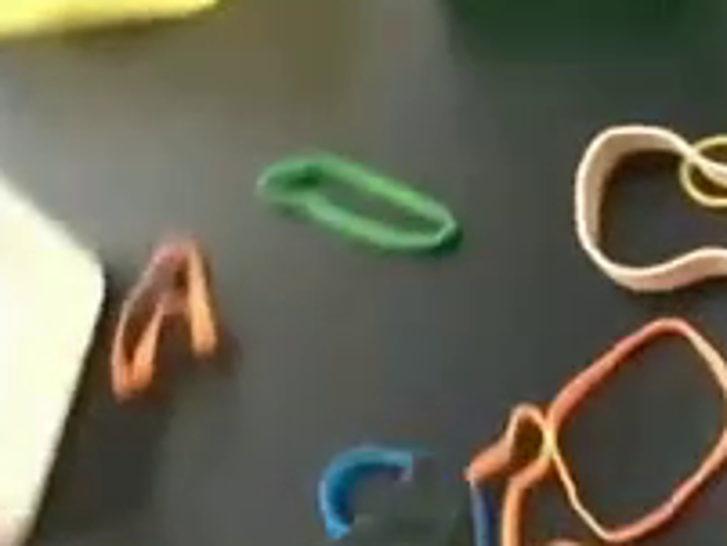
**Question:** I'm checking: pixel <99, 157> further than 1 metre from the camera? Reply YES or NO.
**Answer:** NO

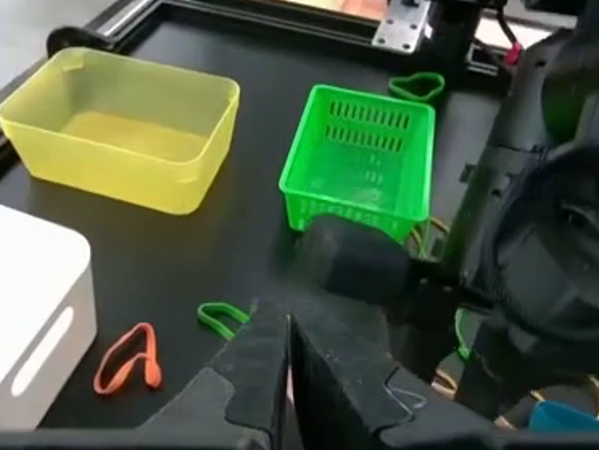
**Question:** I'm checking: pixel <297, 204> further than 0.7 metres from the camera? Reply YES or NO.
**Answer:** NO

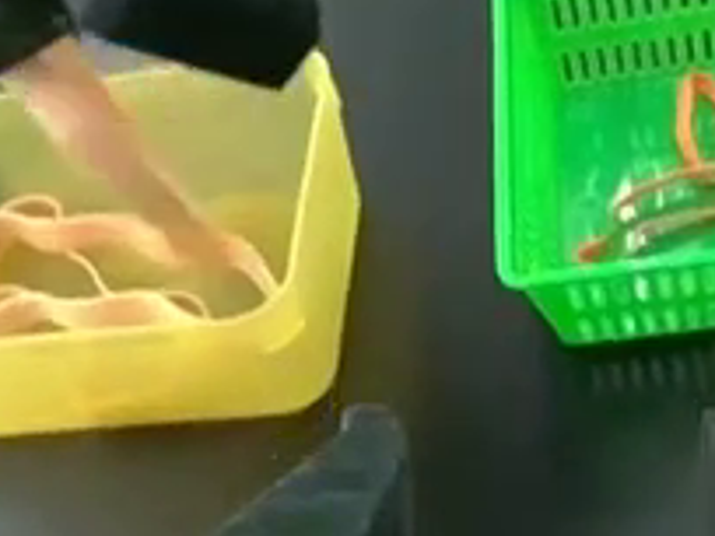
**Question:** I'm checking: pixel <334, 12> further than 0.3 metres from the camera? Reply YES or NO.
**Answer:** YES

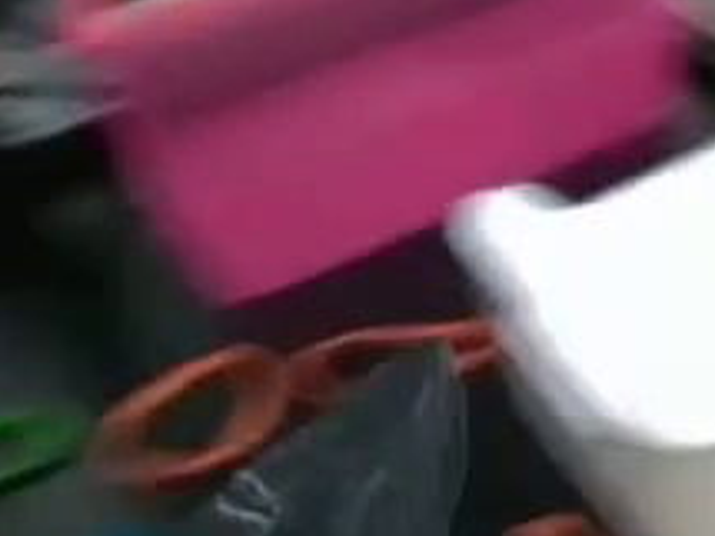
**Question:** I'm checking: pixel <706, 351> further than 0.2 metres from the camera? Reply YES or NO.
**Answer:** YES

